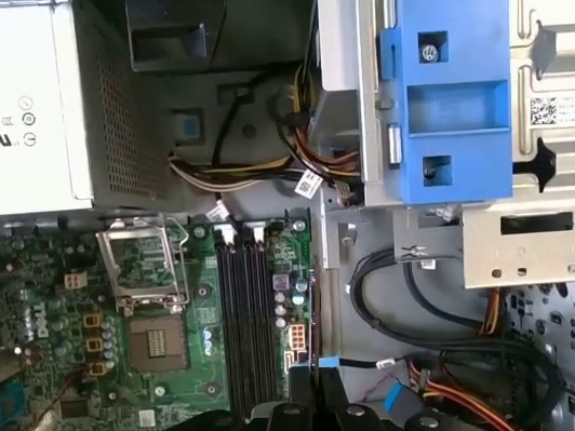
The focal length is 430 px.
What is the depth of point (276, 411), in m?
0.119
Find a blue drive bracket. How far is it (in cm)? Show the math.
Location: (446, 51)
Endpoints: (396, 102), (509, 99)
Apparent size = √((509 − 396)² + (102 − 99)²) = 113 px
Actual size ≈ 4.0 cm
Depth = focal length × actual size ÷ apparent size = 430 × 4.0 ÷ 113 = 15.2 cm
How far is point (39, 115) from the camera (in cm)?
16.1
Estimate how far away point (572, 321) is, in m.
0.256
